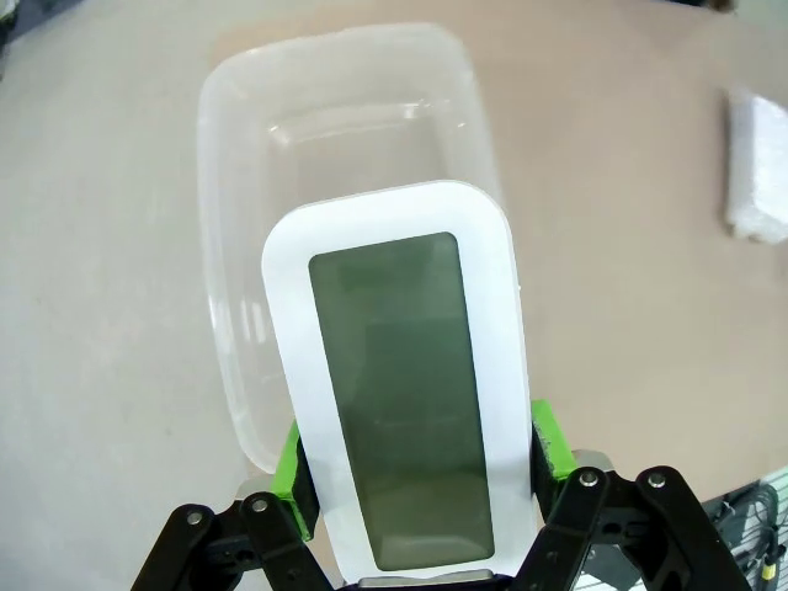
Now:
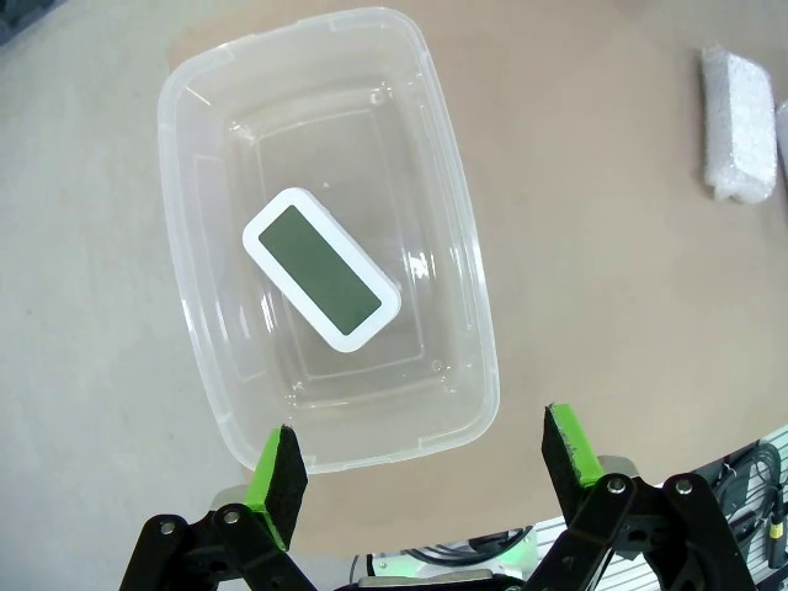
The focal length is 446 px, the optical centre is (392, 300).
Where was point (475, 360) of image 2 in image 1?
hidden
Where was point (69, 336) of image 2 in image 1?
[78, 325]
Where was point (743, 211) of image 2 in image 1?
[760, 250]
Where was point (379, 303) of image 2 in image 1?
hidden
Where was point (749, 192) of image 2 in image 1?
[767, 232]
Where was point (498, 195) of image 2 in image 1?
[524, 218]
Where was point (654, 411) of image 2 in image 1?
[660, 443]
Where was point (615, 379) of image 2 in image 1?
[625, 408]
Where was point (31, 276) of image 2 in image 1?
[45, 261]
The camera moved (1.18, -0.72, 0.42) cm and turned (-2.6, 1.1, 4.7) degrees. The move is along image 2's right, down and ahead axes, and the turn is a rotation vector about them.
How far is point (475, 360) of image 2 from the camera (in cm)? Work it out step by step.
Same point in image 1: hidden, so can't triangulate
Depth by eye ~ 32.7 cm
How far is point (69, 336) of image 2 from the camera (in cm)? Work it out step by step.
Same point in image 1: (78, 325)
Lens distortion: too large to triangulate
Depth by eye ~ 130.2 cm
